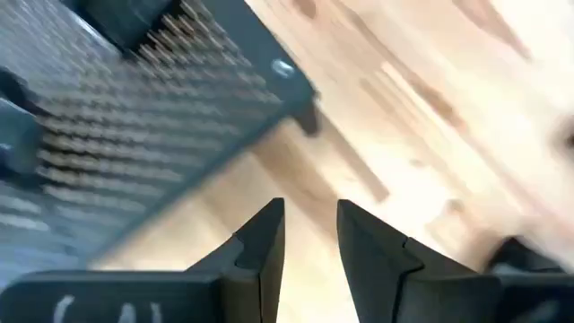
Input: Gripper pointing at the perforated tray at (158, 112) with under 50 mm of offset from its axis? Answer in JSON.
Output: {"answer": false}
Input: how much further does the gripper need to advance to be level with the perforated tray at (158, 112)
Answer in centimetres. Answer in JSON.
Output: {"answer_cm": 10}
